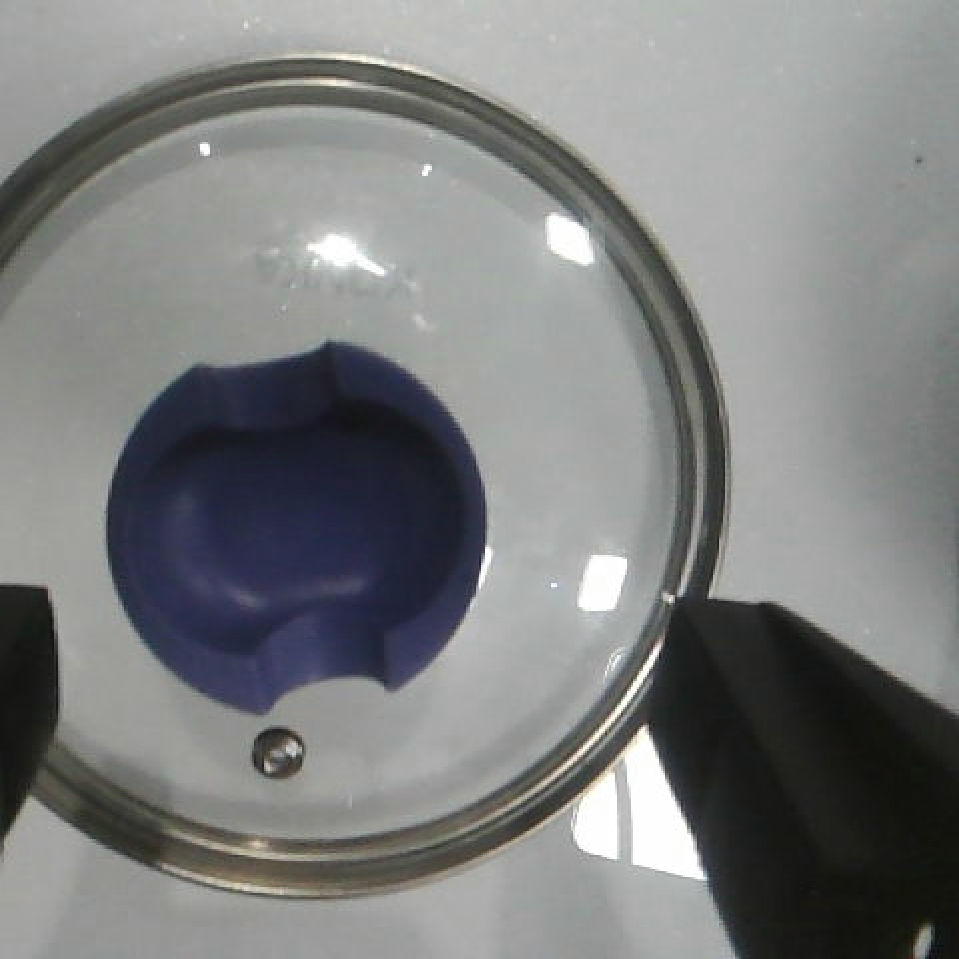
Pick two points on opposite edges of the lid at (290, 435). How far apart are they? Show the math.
True span ≈ 18.0 cm
Endpoints: (81, 120), (544, 817)
Span in the image = √((544 - 81)² + (817 - 120)²) = 837 px
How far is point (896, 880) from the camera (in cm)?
6.9
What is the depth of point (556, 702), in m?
0.220
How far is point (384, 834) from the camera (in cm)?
22.0
